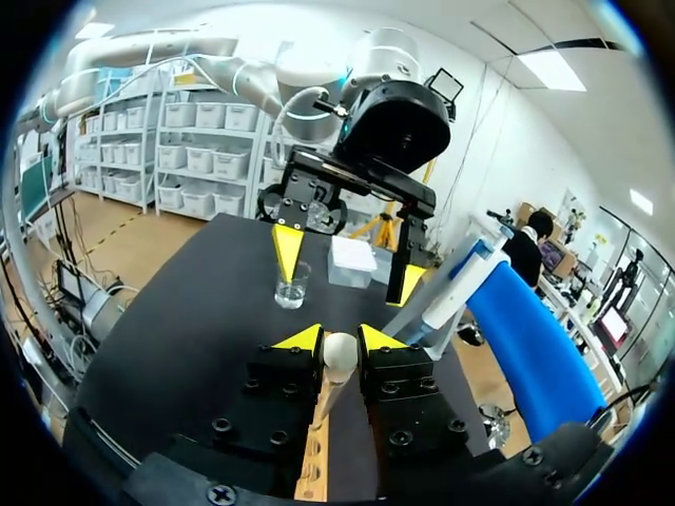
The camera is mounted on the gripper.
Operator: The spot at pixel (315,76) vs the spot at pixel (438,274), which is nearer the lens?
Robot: the spot at pixel (315,76)
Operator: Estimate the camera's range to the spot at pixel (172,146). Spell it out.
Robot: one hundred forty-seven centimetres
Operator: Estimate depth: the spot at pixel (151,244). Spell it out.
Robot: one hundred forty-two centimetres
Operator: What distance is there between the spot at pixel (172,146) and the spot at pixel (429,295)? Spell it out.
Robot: two hundred thirty centimetres
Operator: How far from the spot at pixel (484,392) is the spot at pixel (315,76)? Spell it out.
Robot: one hundred eighty-one centimetres
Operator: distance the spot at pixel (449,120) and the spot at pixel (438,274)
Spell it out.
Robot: one hundred eighty-one centimetres
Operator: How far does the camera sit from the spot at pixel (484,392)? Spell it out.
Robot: one hundred six centimetres
